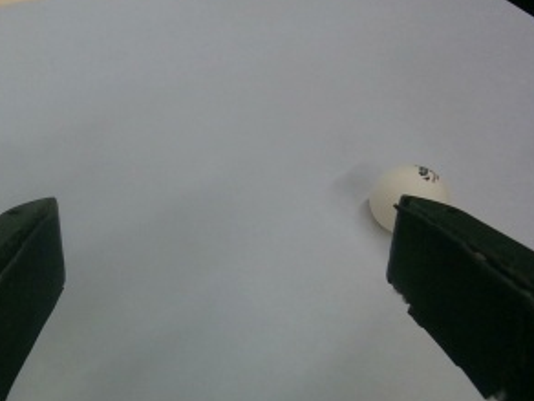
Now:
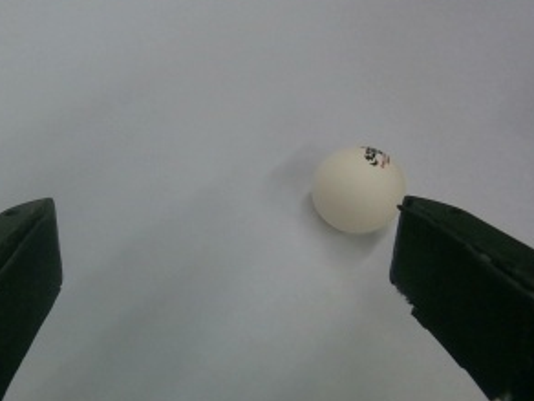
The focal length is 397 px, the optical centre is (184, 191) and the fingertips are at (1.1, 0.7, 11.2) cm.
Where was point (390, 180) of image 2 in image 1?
[438, 192]
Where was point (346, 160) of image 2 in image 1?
[401, 175]
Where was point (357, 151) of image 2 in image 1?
[412, 168]
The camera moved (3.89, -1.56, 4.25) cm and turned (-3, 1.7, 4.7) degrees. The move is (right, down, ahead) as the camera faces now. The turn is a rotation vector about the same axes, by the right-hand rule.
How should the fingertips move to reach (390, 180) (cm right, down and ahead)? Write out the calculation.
Same point in image 1: (438, 192)
Lens distortion: small
Corrected for the turn = (438, 192) rotated by (3, -1.7, -4.7) degrees = (421, 151)
Parallax in x = 421 - 390 = 31 px
Pixels from centre = 421 - 184 = 237 px
Depth = (focal length * move right - pixels from centre * move ahead) / parallax = (397 * 3.89 - 237 * 4.25) / 31 = (1544.33 - 1007.25) / 31 = 537.08 / 31 = 17.3 cm
Right of the camera = (x - centre x) * depth / focal length = (390 - 184) * 17.3 / 397 = 9.0 cm
Down from the camera = (y - centre y) * depth / focal length = (180 - 191) * 17.3 / 397 = -0.5 cm
From the fingertips = (right, down, depth) - fingertips = (9.0, -0.5, 17.3) - (1.1, 0.7, 11.2) = (7.9, -1.2, 6.1) cm
Between the fingers? no
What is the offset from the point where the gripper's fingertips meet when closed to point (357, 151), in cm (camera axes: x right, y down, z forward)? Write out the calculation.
Same point in image 1: (412, 168)
Lens distortion: small
Corrected for the turn = (412, 168) rotated by (3, -1.7, -4.7) degrees = (394, 130)
Parallax in x = 394 - 357 = 37 px
Pixels from centre = 394 - 184 = 210 px
Depth = (focal length * move right - pixels from centre * move ahead) / parallax = (397 * 3.89 - 210 * 4.25) / 37 = (1544.33 - 892.5) / 37 = 651.83 / 37 = 17.6 cm
Right of the camera = (x - centre x) * depth / focal length = (357 - 184) * 17.6 / 397 = 7.7 cm
Down from the camera = (y - centre y) * depth / focal length = (151 - 191) * 17.6 / 397 = -1.8 cm
From the fingertips = (right, down, depth) - fingertips = (7.7, -1.8, 17.6) - (1.1, 0.7, 11.2) = (6.6, -2.5, 6.4) cm
Between the fingers? no
